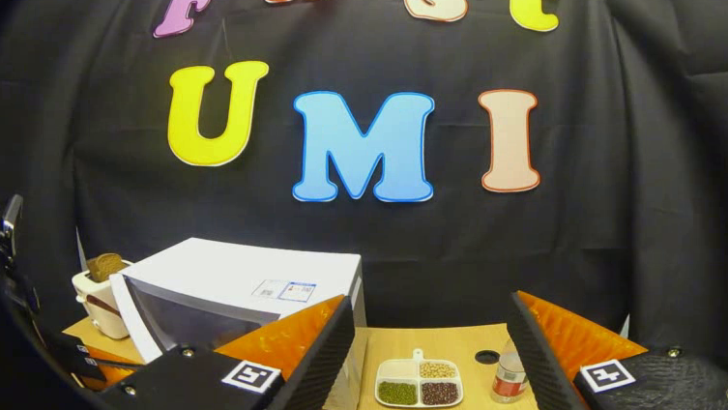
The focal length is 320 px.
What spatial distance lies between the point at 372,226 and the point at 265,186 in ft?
0.964

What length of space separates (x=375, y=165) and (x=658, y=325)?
2.756ft

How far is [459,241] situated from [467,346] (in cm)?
30.4

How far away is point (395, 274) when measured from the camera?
776 mm

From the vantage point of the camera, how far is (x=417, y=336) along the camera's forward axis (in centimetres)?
64.9

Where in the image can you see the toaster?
(99,298)

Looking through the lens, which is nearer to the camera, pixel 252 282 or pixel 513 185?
pixel 252 282

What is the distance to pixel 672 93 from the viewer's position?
1.347ft

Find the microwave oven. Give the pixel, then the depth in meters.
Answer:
[246, 289], 0.439 meters

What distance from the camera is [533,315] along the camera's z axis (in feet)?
0.377

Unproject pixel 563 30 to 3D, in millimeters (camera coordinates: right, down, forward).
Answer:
(580, -599, 650)

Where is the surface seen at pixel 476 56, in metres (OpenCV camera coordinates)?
(0.282, -0.443, 0.688)

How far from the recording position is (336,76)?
28.21 inches

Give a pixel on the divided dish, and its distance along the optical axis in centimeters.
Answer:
(419, 382), 48.8 centimeters

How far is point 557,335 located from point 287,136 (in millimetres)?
742

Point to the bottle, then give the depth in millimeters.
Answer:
(508,380), 374 millimeters

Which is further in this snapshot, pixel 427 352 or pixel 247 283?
pixel 427 352

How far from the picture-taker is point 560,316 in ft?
0.353

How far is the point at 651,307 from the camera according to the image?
0.448 meters

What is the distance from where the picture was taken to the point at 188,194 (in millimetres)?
762
